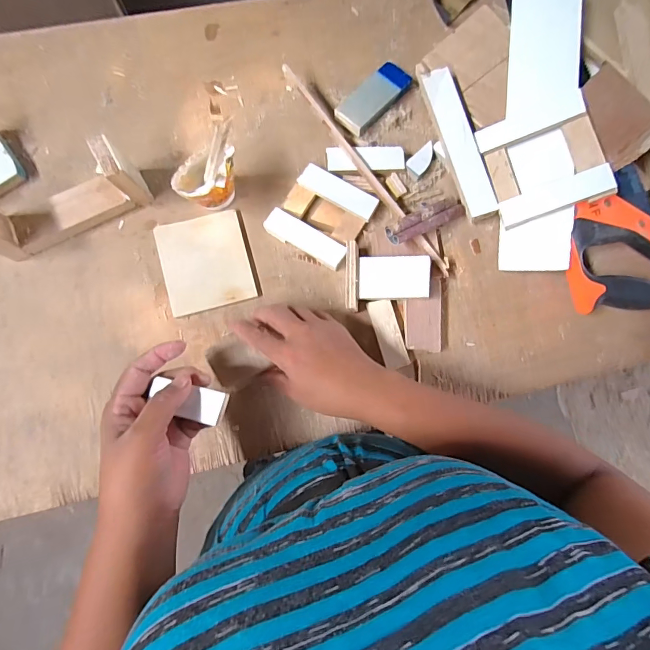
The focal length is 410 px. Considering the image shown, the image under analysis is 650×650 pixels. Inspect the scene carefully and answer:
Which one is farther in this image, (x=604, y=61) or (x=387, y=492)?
(x=604, y=61)

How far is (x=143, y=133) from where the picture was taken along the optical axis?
18.46 inches

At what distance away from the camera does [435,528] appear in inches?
8.61

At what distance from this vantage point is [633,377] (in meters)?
1.211

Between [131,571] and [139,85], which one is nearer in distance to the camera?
[131,571]

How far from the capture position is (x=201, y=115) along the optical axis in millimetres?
477

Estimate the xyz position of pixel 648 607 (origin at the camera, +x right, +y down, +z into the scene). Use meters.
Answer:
(0.137, 0.120, 0.162)

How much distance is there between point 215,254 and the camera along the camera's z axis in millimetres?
450

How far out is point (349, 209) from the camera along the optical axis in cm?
45.1

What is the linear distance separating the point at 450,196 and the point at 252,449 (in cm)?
34.9

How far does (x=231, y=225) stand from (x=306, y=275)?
0.098 meters

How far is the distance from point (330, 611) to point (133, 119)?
1.659 feet

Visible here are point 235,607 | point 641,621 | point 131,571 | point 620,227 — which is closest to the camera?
point 641,621

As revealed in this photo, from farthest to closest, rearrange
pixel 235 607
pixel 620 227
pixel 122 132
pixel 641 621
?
pixel 122 132 → pixel 620 227 → pixel 235 607 → pixel 641 621

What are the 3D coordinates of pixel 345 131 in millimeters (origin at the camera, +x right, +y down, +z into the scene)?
(25, -223, 470)

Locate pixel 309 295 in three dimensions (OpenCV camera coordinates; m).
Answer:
(-0.016, -0.032, 0.449)

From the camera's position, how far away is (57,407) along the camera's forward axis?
1.410ft

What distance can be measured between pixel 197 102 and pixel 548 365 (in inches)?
19.50

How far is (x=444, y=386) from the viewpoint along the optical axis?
17.08 inches

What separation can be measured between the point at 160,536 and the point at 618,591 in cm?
29.2

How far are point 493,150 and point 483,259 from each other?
0.119m

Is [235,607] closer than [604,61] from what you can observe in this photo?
Yes

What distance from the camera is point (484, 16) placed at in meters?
0.449
